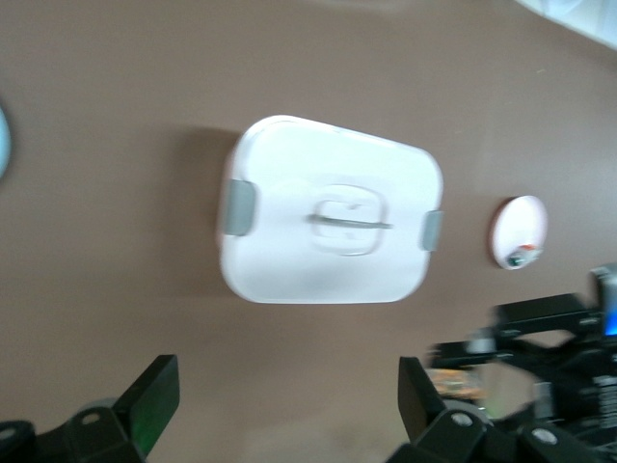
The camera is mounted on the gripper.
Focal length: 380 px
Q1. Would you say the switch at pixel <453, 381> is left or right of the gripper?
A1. right

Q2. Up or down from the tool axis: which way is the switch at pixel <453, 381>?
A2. down

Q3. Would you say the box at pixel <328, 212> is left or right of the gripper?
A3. right

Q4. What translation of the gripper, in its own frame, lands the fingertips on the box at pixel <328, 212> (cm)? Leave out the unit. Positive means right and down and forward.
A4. [3.2, -6.3, 33.9]

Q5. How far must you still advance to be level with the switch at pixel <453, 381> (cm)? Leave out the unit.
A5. 13.0

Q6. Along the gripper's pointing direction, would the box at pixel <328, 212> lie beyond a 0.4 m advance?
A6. no

